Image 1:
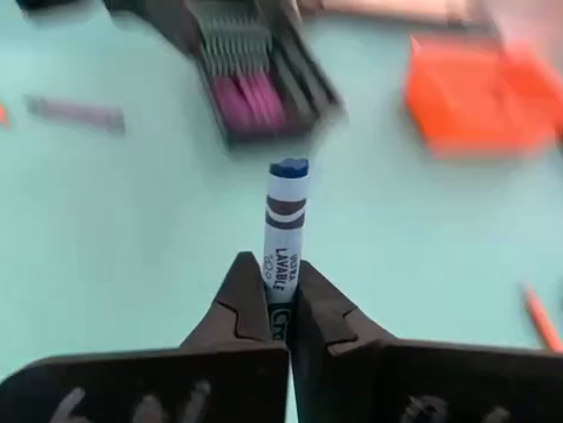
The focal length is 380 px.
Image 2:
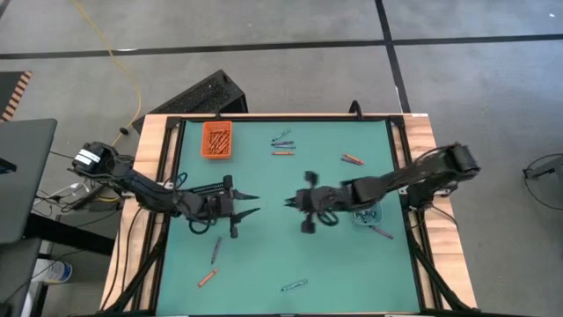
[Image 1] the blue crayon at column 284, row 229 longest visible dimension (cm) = 4
